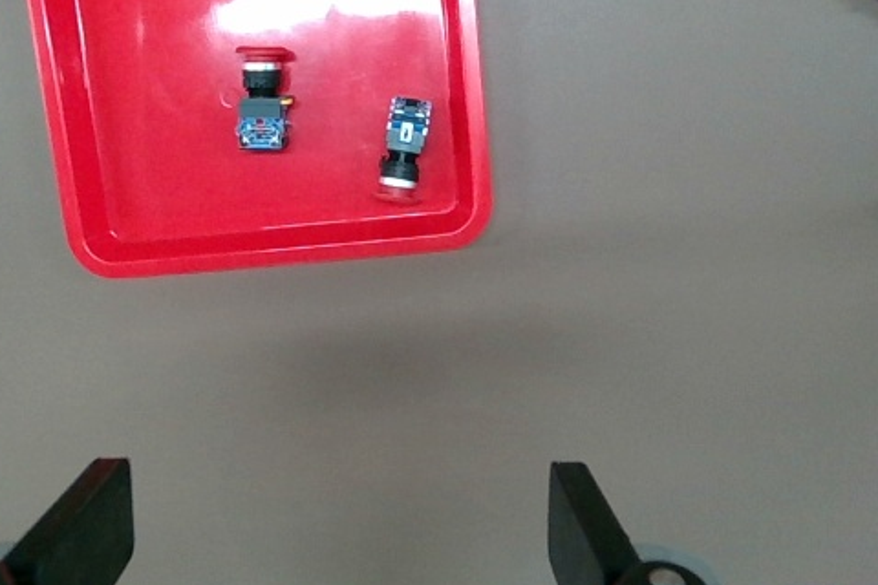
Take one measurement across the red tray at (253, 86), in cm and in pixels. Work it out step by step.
True size ≈ 33.2 cm
Opposite edges: (47, 107), (480, 65)
Apparent size = √((480 − 47)² + (107 − 65)²) = 435 px
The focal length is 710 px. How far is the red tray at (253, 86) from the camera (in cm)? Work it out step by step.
Depth = focal length × true size ÷ apparent size = 710 × 33.2 ÷ 435 = 54.2 cm
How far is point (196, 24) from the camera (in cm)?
55.2
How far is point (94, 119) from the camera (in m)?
0.56
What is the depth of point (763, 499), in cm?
59.2
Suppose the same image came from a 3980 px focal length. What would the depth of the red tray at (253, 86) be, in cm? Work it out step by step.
Depth = focal length × true size ÷ apparent size = 3980 × 33.2 ÷ 435 = 303.8 cm
